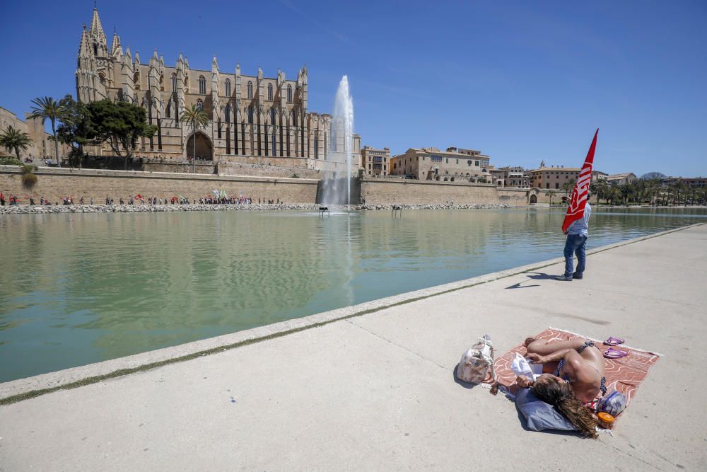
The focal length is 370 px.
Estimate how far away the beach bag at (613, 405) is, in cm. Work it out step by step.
Opposite edges: (599, 399), (626, 407)
Physical size ≈ 18.3 cm
Apparent size = √((626 - 599)² + (407 - 399)²) = 28 px
Distance = focal length × physical size / apparent size = 370 × 18.3 / 28 = 241.8 cm
